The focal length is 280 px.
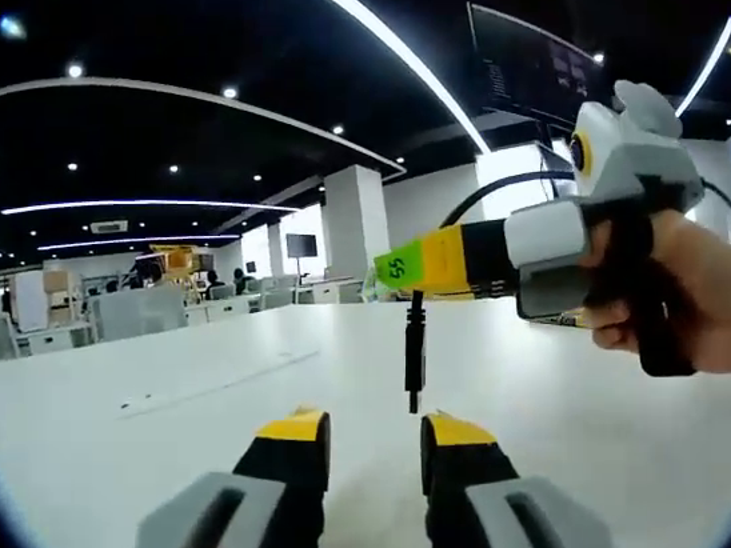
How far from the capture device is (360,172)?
430.1 centimetres

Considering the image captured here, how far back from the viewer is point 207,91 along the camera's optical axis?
2.103m

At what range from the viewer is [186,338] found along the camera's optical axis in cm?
57.3

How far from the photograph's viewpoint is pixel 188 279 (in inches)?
83.63

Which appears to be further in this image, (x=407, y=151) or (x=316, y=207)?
(x=316, y=207)

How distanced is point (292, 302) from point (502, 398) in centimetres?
272.7

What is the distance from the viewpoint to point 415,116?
131.83 inches

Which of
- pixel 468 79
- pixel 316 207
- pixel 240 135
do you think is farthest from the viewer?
pixel 316 207

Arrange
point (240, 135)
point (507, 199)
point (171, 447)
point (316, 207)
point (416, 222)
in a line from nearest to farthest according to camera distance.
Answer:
point (171, 447) → point (240, 135) → point (507, 199) → point (416, 222) → point (316, 207)

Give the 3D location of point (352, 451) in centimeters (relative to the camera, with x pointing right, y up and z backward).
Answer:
(-0.8, -10.6, -14.5)

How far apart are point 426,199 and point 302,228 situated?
2804mm

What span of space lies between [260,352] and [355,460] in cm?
29.8

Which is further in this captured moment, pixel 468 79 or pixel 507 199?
pixel 507 199

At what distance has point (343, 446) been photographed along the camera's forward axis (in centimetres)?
15.2

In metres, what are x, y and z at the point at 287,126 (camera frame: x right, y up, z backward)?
(-1.019, 1.929, -3.202)

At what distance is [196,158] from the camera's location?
3.339m

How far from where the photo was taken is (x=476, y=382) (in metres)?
0.217

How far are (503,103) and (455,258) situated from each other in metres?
0.684

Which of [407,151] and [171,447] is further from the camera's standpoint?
[407,151]

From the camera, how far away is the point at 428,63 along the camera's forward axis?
2.242 metres

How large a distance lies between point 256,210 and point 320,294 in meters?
3.605

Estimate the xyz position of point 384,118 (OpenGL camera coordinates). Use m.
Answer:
(0.252, 2.082, -3.336)

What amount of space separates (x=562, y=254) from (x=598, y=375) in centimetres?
17.0
